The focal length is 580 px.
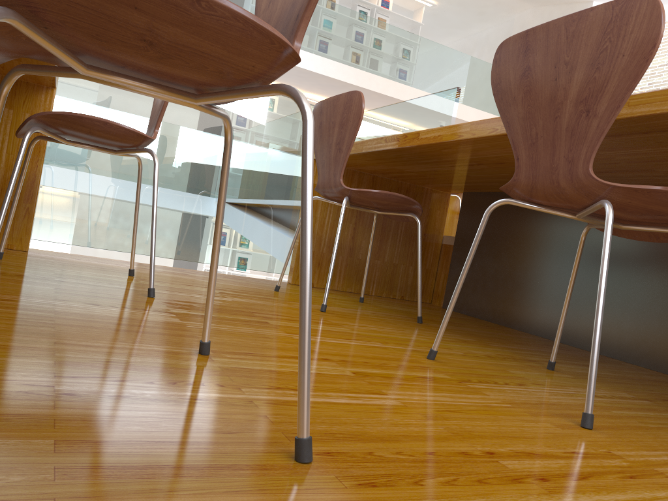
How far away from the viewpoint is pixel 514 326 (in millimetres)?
2310

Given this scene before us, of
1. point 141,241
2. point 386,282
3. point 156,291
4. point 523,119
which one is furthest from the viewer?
point 386,282

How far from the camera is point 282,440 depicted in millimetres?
601

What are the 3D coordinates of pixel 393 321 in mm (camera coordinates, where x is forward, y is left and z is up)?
(1821, -186, -225)

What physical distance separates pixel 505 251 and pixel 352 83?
5.74m

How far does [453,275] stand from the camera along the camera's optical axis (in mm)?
2703

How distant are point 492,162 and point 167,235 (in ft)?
4.16

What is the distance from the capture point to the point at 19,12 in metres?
0.52

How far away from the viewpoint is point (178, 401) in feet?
2.18

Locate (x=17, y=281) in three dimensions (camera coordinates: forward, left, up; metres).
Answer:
(1.30, 0.71, -0.07)

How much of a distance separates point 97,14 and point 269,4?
0.34 metres

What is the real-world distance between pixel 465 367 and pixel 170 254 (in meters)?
1.45

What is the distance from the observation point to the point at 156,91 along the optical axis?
645 millimetres

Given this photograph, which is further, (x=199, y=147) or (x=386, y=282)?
(x=386, y=282)

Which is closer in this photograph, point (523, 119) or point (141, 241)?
point (523, 119)

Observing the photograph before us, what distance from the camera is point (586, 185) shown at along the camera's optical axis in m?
1.01

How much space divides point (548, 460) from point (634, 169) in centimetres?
117

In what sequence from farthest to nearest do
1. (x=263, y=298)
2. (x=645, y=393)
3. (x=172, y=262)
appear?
1. (x=172, y=262)
2. (x=263, y=298)
3. (x=645, y=393)

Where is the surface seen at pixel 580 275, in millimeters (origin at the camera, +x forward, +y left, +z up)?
(2064, -881, -90)

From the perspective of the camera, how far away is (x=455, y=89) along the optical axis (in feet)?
9.79

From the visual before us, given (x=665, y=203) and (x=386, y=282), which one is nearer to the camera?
(x=665, y=203)

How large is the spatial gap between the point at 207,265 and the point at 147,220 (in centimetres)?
644

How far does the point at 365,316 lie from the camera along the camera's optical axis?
6.00ft
